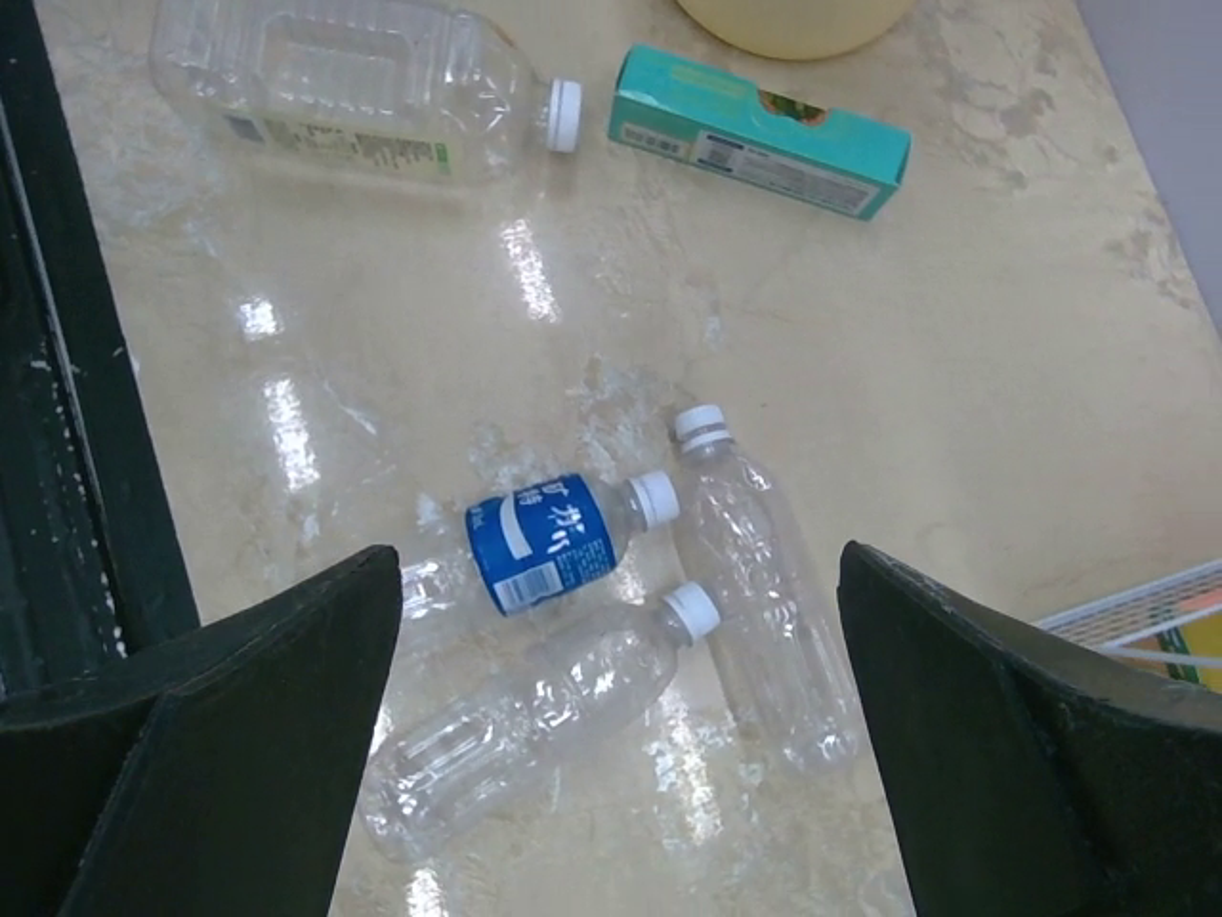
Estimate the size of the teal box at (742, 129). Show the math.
Real size ≈ 18.4 cm
Endpoints: (617, 88), (900, 181)
Apparent size = √((900 − 617)² + (181 − 88)²) = 298 px
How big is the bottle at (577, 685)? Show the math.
Real size ≈ 22.6 cm
Endpoints: (367, 824), (709, 599)
Apparent size = √((709 − 367)² + (824 − 599)²) = 409 px
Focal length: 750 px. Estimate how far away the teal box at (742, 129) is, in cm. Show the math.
Distance from the camera = focal length × real size / apparent size = 750 × 18.4 / 298 = 46.3 cm
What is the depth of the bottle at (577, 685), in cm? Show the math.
Distance from the camera = focal length × real size / apparent size = 750 × 22.6 / 409 = 41.4 cm
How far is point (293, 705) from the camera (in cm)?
10.2
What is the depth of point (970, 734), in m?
0.092
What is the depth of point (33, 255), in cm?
44.5
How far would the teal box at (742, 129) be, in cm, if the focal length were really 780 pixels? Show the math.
Distance from the camera = focal length × real size / apparent size = 780 × 18.4 / 298 = 48.2 cm
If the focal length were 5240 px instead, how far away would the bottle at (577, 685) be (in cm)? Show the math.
Distance from the camera = focal length × real size / apparent size = 5240 × 22.6 / 409 = 289.5 cm
